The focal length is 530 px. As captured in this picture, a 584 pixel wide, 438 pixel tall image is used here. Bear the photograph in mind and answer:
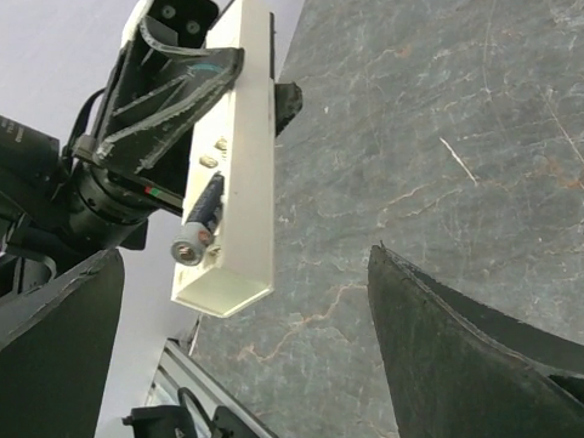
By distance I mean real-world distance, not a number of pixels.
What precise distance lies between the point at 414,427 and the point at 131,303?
2.410 feet

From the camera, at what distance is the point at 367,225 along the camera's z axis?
0.546m

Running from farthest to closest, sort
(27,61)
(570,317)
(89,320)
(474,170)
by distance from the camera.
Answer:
(27,61) → (474,170) → (570,317) → (89,320)

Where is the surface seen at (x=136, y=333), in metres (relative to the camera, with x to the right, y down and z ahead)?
(-0.241, 0.177, 0.801)

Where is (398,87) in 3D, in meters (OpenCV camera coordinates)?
(0.114, -0.141, 0.570)

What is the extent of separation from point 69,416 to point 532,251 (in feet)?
1.208

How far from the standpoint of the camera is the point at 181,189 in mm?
256

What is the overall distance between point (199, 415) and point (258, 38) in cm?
56.0

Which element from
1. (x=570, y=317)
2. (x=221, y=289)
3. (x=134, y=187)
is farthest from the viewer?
(x=570, y=317)

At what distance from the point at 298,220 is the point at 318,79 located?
0.200 m

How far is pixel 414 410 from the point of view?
11.3 cm

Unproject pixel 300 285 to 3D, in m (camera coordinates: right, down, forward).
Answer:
(0.008, 0.076, 0.604)

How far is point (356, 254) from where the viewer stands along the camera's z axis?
0.547 metres

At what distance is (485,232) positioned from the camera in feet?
1.427

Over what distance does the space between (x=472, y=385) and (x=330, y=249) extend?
19.51 inches

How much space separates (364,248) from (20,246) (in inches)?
13.11

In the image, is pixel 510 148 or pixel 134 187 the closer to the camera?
pixel 134 187

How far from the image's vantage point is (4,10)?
2.110 feet

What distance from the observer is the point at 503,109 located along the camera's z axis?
0.455 m

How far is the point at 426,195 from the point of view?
495mm

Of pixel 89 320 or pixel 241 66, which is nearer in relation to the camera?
pixel 89 320

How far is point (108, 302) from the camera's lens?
131 mm

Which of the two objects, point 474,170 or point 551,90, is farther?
point 474,170
